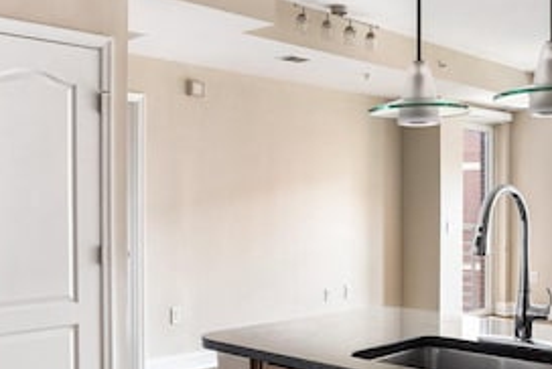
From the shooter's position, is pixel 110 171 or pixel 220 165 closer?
pixel 110 171

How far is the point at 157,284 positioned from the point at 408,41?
2802 mm

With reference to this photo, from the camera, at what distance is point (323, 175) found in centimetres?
653

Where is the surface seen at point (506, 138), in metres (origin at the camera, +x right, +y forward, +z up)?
(2.54, 7.94, 0.50)

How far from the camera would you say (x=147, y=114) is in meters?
5.09

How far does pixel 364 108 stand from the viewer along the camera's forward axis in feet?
22.9

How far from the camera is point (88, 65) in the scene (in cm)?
342

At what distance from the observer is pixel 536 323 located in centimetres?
218

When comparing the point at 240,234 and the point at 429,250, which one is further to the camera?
the point at 429,250

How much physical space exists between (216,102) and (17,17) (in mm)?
2502

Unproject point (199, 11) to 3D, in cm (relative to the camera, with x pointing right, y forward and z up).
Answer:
(-43, 404, 97)

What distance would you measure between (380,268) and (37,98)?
182 inches

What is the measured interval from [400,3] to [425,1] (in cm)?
16

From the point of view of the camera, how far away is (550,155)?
7584 mm

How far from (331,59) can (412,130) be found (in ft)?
7.50

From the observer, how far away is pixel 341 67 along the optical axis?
18.5 feet

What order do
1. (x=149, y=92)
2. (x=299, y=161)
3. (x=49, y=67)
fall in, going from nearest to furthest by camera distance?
(x=49, y=67) → (x=149, y=92) → (x=299, y=161)

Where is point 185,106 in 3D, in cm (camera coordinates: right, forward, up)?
(-68, 537, 58)

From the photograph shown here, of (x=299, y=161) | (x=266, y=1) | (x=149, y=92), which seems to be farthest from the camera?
(x=299, y=161)

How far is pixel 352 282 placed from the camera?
6.85 m

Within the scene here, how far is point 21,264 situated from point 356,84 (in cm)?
386

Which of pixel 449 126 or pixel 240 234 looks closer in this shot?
pixel 240 234

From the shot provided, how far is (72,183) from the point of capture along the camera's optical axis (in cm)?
336
